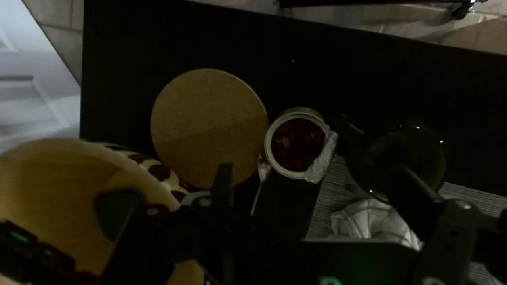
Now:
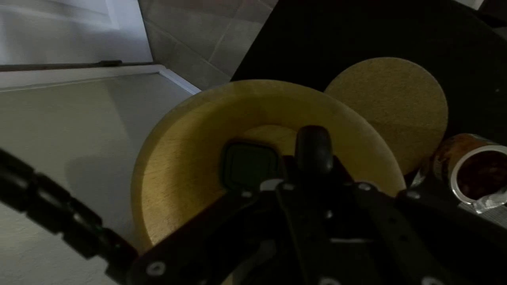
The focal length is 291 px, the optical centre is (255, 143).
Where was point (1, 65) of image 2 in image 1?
out of view
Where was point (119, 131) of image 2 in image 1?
hidden
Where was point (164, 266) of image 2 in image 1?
on the gripper
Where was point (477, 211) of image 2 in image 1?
[313, 182]
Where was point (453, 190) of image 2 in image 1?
[279, 171]
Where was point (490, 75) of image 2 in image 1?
[276, 50]
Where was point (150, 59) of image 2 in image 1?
hidden
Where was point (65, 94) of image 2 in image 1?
hidden
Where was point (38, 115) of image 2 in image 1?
out of view
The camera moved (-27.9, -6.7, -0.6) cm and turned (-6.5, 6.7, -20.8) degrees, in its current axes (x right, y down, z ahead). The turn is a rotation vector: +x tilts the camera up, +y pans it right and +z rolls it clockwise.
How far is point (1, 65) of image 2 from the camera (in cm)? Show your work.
Same point in image 1: out of view, so can't triangulate
Depth by eye ≈ 60.1 cm
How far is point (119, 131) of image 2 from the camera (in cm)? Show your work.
Same point in image 1: hidden, so can't triangulate
Depth by eye ≈ 66.2 cm
